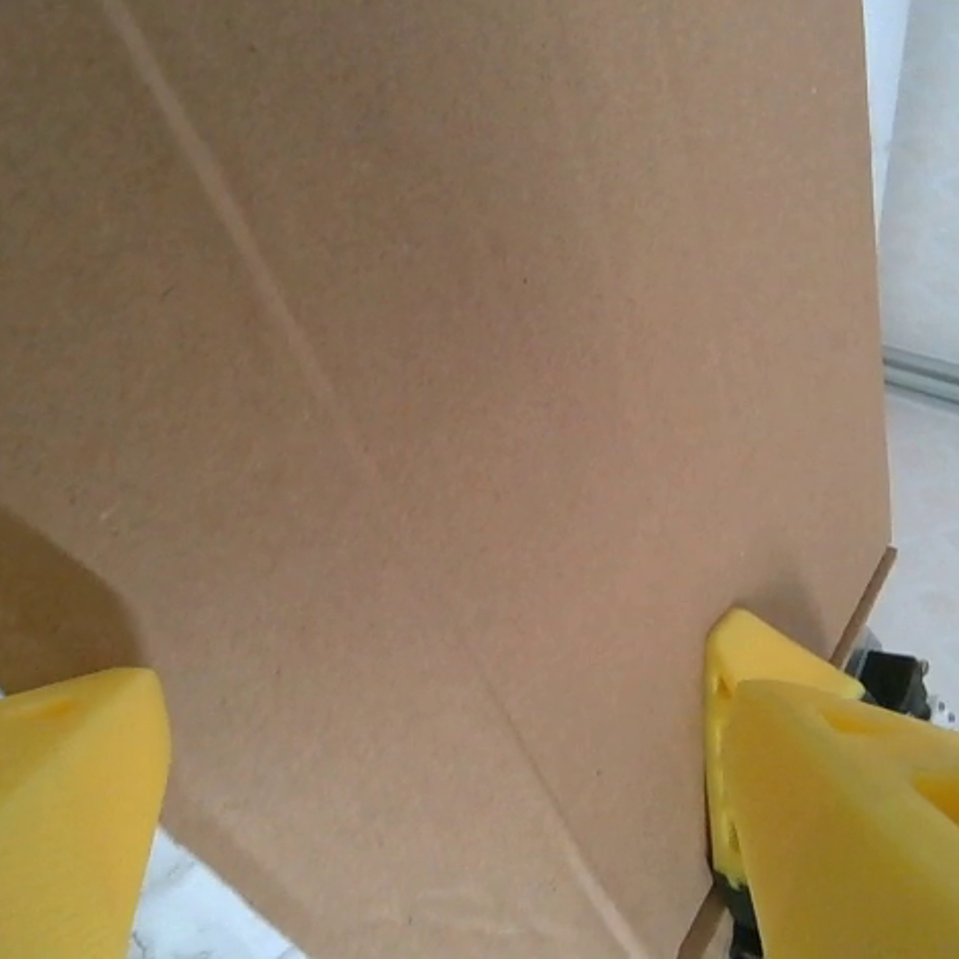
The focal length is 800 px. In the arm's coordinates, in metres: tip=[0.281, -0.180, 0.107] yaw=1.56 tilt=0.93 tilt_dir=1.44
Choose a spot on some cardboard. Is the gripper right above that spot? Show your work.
Cardboard: at (365, 359)
Where the gripper would land: (296, 618)
Error right in the image: about 0.024 m
Error up in the image: about 0.027 m
Image right, in the arm's axes = (cos(yaw), sin(yaw)) = (cos(1.56), sin(1.56)) = (0.011, 1.000)
Image up, in the arm's axes = (-sin(yaw), cos(yaw)) = (-1.000, 0.011)
Move = error right * image right + error up * image up = 0.024 * (0.011, 1.000) + 0.027 * (-1.000, 0.011) = (-0.027, 0.024) m
Goal = tip + move = (0.281, -0.180) + (-0.027, 0.024) = (0.254, -0.156) m
Length of the move = sqrt((-0.027)^2 + 0.024^2) = 0.036 m
Lined up (within 0.02 m)? 0.036 >= 0.02, so no
